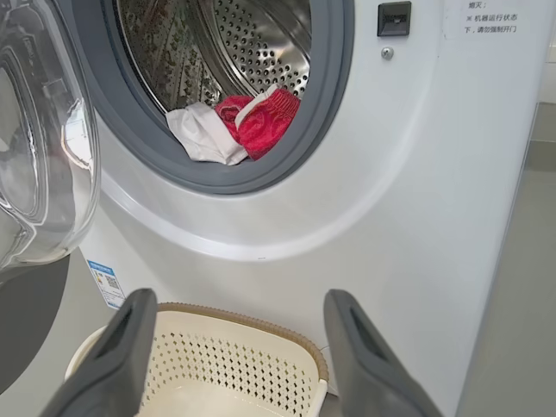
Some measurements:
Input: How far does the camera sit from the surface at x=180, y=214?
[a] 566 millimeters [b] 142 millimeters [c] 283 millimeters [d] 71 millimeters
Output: [a] 566 millimeters
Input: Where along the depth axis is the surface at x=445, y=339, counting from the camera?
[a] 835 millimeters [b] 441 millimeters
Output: [b] 441 millimeters
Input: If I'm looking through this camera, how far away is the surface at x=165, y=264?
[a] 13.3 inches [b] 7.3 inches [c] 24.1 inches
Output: [c] 24.1 inches
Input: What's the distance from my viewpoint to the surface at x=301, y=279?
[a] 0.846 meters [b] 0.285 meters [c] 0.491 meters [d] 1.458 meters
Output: [c] 0.491 meters
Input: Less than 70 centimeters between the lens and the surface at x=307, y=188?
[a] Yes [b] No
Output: [a] Yes
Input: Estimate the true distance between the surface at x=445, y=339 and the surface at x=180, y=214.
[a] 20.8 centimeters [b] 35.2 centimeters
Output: [b] 35.2 centimeters
